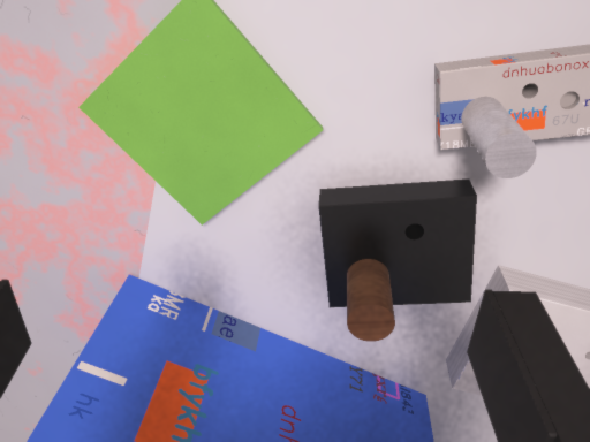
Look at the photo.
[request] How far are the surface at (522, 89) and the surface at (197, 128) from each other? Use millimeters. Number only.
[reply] 145
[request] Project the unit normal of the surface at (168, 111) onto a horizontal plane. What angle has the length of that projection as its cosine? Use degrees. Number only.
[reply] 90
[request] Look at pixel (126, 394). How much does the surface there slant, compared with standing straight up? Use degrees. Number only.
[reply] 0
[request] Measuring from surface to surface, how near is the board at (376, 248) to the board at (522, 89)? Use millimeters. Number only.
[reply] 22
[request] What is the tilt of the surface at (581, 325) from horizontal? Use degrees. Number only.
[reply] 0
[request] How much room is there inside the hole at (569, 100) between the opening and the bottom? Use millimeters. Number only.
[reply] 4
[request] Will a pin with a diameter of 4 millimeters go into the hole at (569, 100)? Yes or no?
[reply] Yes.
